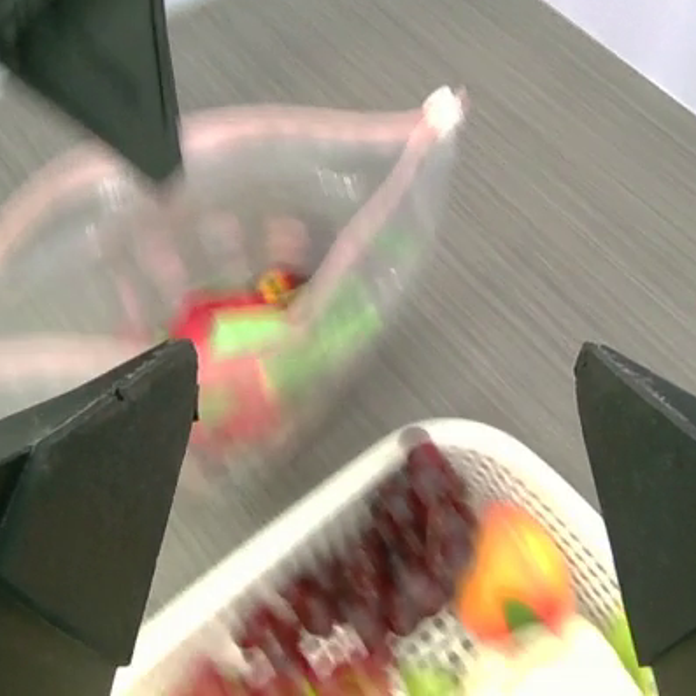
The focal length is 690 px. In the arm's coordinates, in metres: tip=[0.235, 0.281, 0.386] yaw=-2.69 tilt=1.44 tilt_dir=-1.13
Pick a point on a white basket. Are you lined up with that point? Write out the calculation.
White basket: at (495, 463)
Going straight down, the gripper lands at: (357, 578)
Gap right in the image ~ 0.086 m
Gap up in the image ~ 0.070 m
Image right, in the arm's axes = (cos(yaw), sin(yaw)) = (cos(-2.69), sin(-2.69)) = (-0.900, -0.436)
Image up, in the arm's axes = (-sin(yaw), cos(yaw)) = (0.436, -0.900)
Move = gap right * image right + gap up * image up = 0.086 * (-0.900, -0.436) + 0.070 * (0.436, -0.900) = (-0.047, -0.100) m
Goal = tip + move = (0.235, 0.281) + (-0.047, -0.100) = (0.188, 0.181) m
Length of the move = sqrt((-0.047)**2 + (-0.100)**2) = 0.110 m
Lined up (within 0.02 m)? 0.110 >= 0.02, so no
